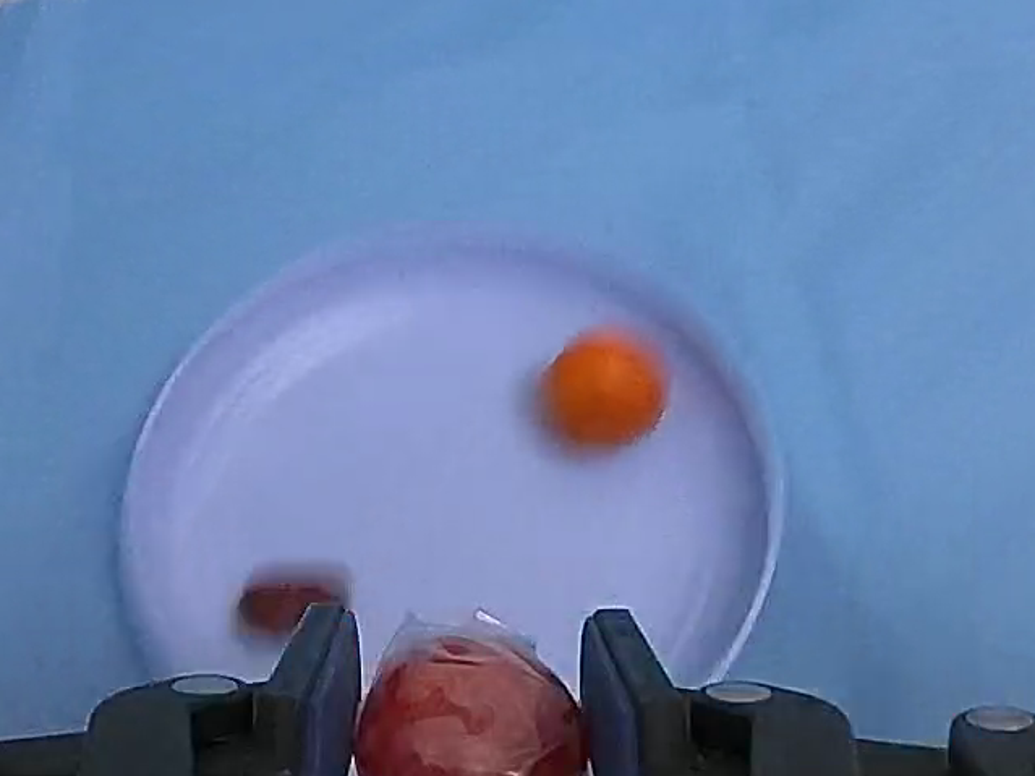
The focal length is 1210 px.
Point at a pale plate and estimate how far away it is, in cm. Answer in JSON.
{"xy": [255, 397], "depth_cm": 39.8}
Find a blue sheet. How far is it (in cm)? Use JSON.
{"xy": [1000, 478], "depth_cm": 37.0}
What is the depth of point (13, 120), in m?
0.491
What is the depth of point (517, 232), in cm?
41.0
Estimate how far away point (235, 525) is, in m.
0.372
